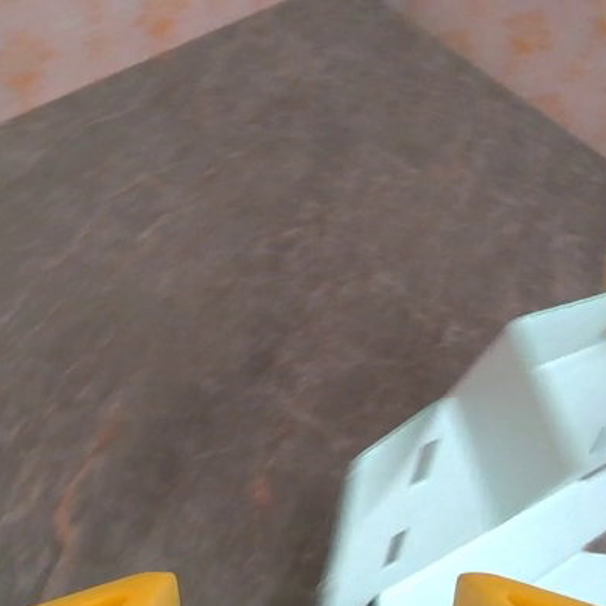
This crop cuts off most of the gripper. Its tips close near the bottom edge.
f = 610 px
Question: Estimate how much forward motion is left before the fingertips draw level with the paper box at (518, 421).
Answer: About 7.9 cm.

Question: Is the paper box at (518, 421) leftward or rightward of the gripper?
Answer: Right.

